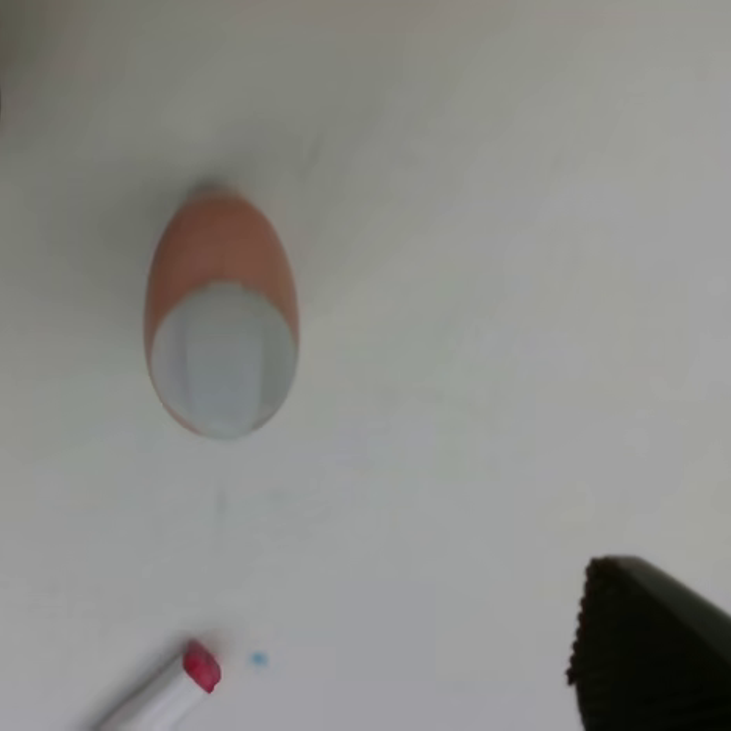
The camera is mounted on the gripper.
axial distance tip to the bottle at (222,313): 2.3 in
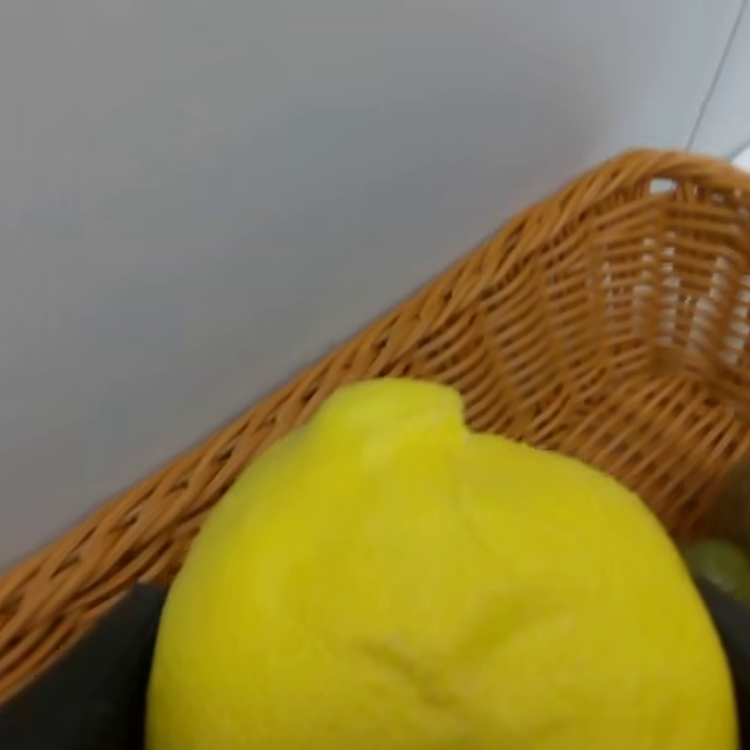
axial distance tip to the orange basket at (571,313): 5.9 in
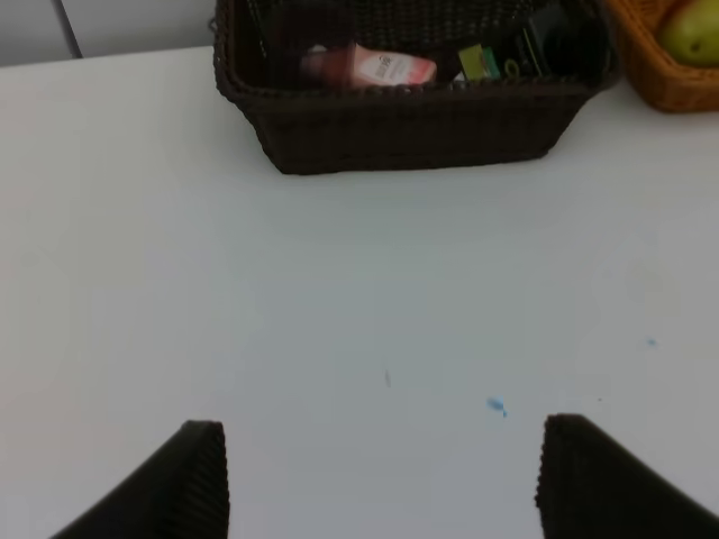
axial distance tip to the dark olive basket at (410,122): 15.9 in
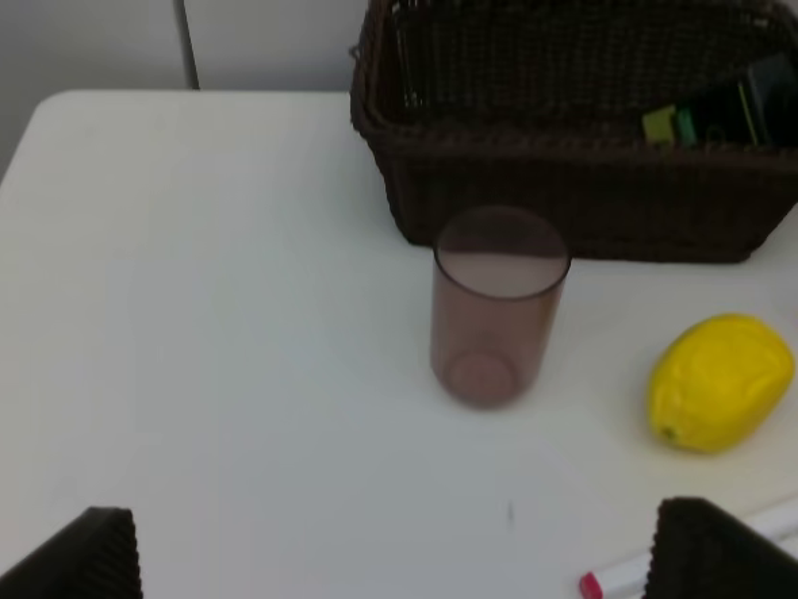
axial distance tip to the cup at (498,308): 10.4 in
